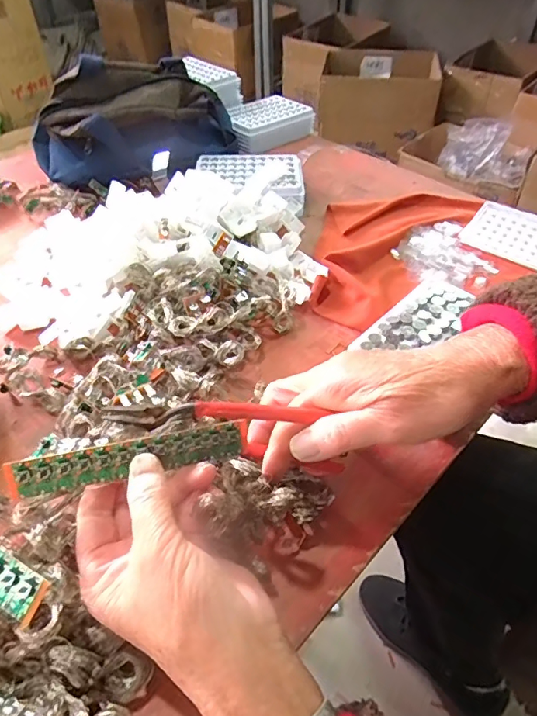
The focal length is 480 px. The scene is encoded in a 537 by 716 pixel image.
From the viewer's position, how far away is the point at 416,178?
615 mm

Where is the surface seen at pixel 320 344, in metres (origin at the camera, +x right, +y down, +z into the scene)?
(0.045, -0.012, 0.414)

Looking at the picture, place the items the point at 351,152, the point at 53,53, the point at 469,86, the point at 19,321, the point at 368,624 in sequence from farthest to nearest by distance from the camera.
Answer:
the point at 53,53, the point at 469,86, the point at 368,624, the point at 351,152, the point at 19,321

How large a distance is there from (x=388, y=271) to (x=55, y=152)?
41.8 centimetres

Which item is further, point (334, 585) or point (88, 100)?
point (88, 100)

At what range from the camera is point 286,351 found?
15.93 inches

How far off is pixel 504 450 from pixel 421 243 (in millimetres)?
227

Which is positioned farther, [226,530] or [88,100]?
[88,100]

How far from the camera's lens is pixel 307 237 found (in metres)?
0.525

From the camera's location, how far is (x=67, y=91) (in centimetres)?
56.6

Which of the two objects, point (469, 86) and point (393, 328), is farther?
point (469, 86)

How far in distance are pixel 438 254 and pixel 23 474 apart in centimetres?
43.7

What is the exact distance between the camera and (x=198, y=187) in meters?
0.513

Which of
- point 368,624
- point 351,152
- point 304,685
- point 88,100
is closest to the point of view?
point 304,685

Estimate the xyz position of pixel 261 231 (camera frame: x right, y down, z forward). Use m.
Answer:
(-0.008, -0.133, 0.507)

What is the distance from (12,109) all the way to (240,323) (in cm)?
195.6

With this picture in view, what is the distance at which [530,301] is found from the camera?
10.20 inches

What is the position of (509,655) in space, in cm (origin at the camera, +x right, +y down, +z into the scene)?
(20.1, 24.8, 39.5)

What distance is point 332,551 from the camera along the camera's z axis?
0.296 meters

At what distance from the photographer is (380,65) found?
158.1 cm

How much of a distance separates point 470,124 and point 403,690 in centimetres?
136.0

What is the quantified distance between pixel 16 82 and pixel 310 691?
219.9cm

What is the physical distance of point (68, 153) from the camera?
577 millimetres
